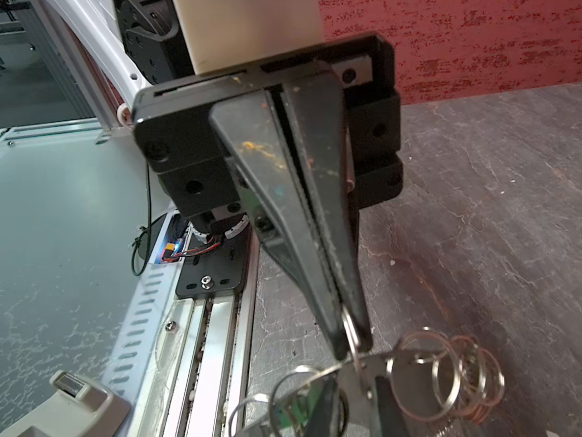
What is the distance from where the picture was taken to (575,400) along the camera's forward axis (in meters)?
0.242

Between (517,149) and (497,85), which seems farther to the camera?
(497,85)

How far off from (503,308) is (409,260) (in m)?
0.102

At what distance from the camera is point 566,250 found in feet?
1.083

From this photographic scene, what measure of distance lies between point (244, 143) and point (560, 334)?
326 mm

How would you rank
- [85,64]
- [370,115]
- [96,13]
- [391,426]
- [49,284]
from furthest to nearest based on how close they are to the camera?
1. [85,64]
2. [49,284]
3. [96,13]
4. [370,115]
5. [391,426]

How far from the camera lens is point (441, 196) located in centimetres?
42.1

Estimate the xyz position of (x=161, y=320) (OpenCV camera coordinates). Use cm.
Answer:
(-12.5, 9.5, 37.9)

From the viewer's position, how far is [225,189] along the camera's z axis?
15.8cm

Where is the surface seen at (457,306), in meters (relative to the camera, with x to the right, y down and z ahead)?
(0.164, 0.080, 0.318)

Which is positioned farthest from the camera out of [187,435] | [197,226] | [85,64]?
[85,64]

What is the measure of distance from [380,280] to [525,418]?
16.4 centimetres

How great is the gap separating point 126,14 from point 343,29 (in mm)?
433

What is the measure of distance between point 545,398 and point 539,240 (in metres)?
0.166

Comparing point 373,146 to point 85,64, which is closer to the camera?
point 373,146

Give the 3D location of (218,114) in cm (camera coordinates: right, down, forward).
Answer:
(-2.3, -3.3, 11.9)

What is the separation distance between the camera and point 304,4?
129 mm

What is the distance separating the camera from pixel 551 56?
0.587m

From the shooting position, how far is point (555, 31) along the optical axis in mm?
559

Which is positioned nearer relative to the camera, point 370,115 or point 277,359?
point 370,115

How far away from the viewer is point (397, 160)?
154 mm

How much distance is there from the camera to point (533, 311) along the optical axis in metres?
0.296

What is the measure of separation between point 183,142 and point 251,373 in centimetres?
24.5
